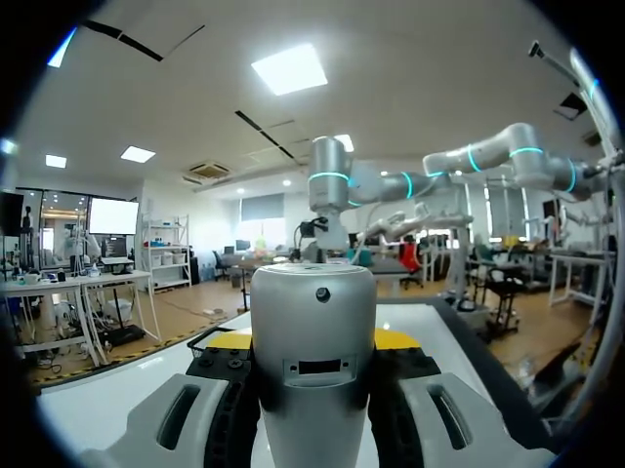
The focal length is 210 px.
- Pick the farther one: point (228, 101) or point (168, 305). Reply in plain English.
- The farther one is point (168, 305).
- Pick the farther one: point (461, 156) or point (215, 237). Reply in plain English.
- The farther one is point (215, 237).
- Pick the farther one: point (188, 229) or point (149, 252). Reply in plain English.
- The farther one is point (188, 229).
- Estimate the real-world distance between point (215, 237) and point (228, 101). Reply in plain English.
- Somewhere around 13.7 ft.
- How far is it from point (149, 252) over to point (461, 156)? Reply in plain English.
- ~15.7 ft
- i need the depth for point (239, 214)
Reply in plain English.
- The camera is 19.0 ft from point (239, 214).
